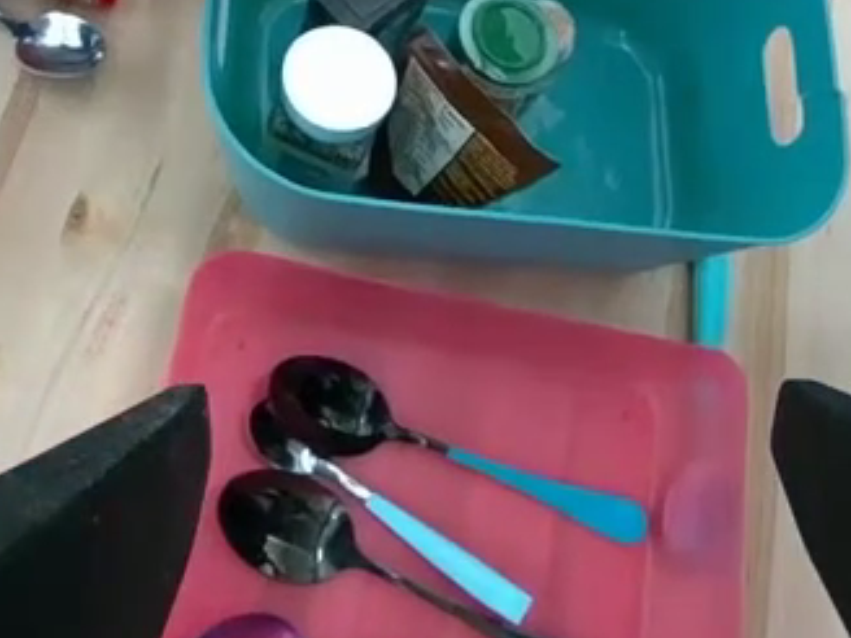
In order to align with the white-lidded jar, should the arm translate left or right?
I'd say left.
Looking down the gripper's axis, how far ahead of the tips is the white-lidded jar? Give it in mm.
Close to 227 mm.
How far away is the dark brown packet from the hand's fingertips? Give it in mm.
Something like 238 mm.
